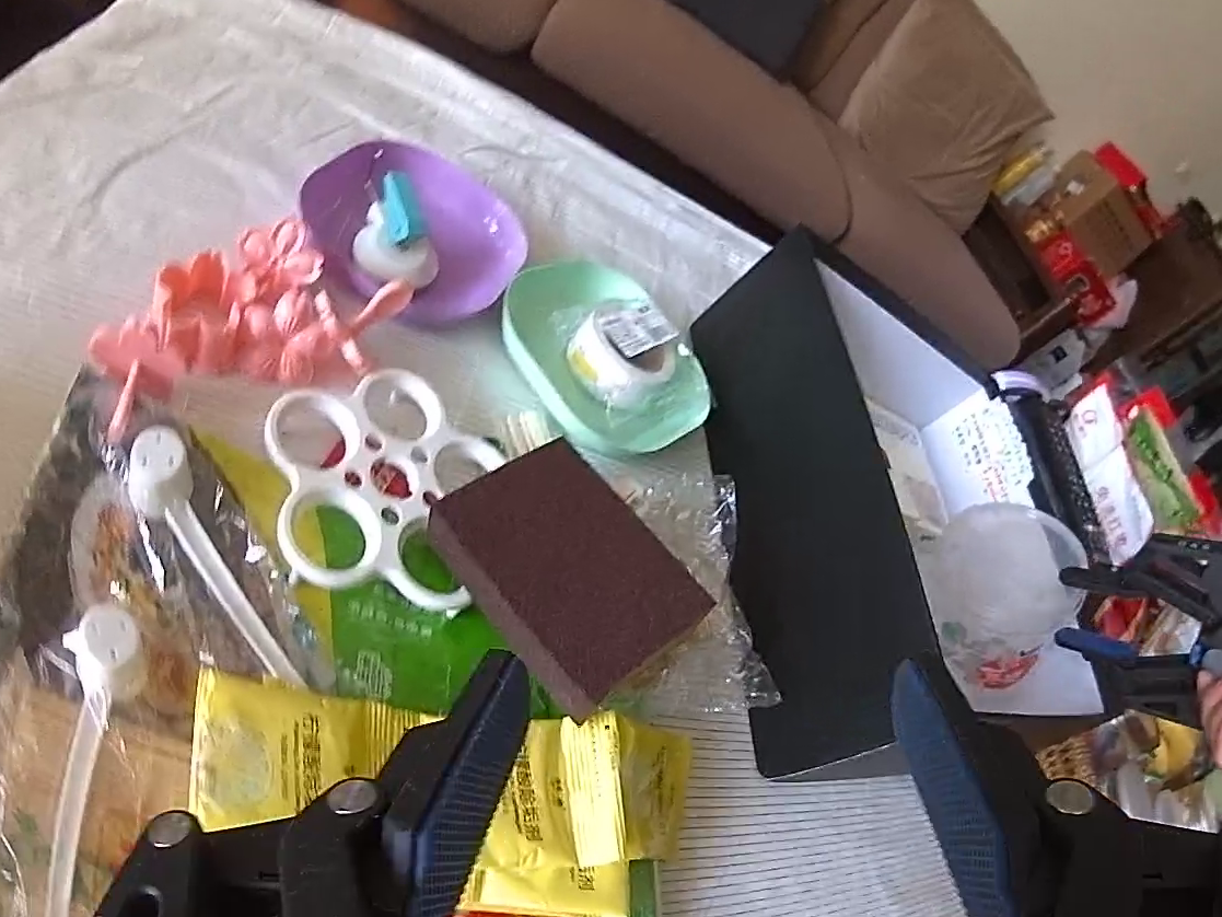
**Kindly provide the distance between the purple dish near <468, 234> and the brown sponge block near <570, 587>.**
That's roughly 0.239 m.

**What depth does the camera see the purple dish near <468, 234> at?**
It's roughly 0.359 m from the lens.

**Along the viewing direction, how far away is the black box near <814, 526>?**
Its depth is about 0.334 m.

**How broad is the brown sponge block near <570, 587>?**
0.094 m wide.

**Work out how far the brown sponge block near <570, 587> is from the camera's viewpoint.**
I'd estimate 0.236 m.

